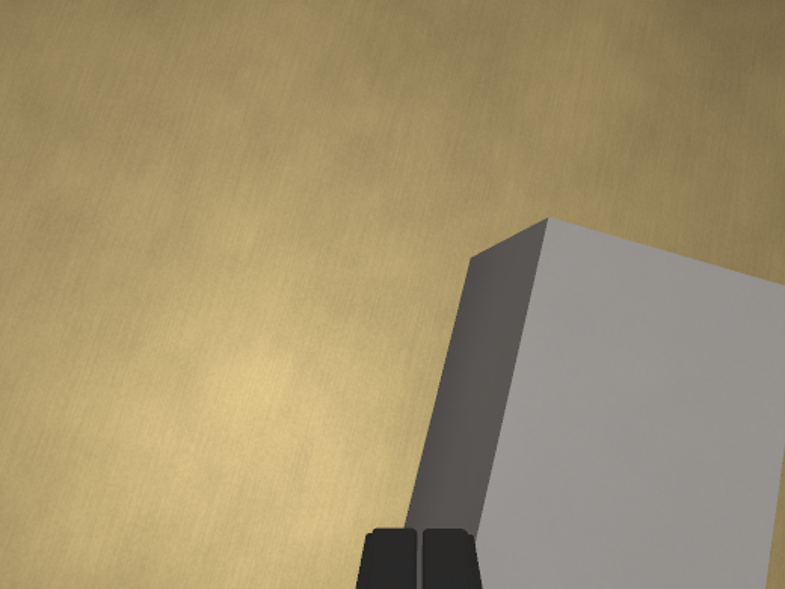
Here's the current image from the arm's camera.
Compared with the fingertips, the spot at (671, 234) sits off to the side by 79 mm to the right.
Relative to the jaws, the side-to-side position of the block at pixel (610, 432) is 35 mm to the right.
The side offset from the fingertips to the spot at (758, 444) works out to 64 mm to the right.
Along the tool axis, the block at pixel (610, 432) sits beyond the tool tip by 17 mm.
The lateral correction needed for the spot at (27, 317) is to the left.
